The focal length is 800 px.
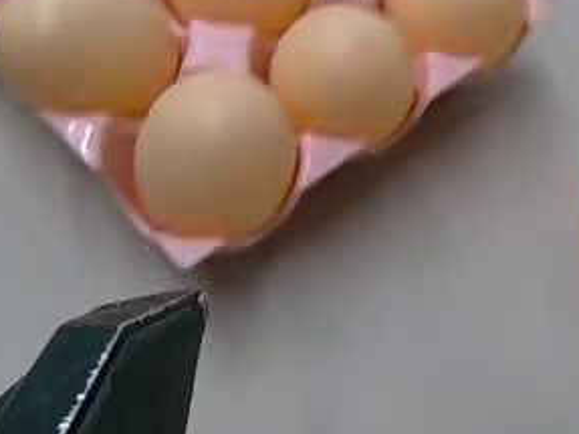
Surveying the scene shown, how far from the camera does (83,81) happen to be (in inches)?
8.30

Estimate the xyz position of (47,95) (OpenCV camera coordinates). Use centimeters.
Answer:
(-6.0, -3.0, 21.2)

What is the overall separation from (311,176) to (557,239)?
0.234ft

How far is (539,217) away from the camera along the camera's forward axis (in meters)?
0.220

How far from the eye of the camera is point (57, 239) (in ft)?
0.740

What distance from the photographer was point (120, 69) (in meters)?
0.213

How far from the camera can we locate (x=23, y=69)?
21.2cm

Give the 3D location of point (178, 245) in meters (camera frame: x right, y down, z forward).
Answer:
(-0.026, 0.007, 0.197)

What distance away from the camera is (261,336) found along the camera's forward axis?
204mm

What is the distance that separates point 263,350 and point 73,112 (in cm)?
7.7

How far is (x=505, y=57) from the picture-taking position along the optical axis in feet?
0.764

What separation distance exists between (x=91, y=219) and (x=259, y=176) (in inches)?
2.32

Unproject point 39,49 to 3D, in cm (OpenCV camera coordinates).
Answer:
(-6.1, -4.1, 20.9)

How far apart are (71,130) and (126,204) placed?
24 millimetres

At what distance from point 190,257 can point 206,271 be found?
0.023 meters

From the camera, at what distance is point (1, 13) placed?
0.217 metres

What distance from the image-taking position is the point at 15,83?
0.708 ft
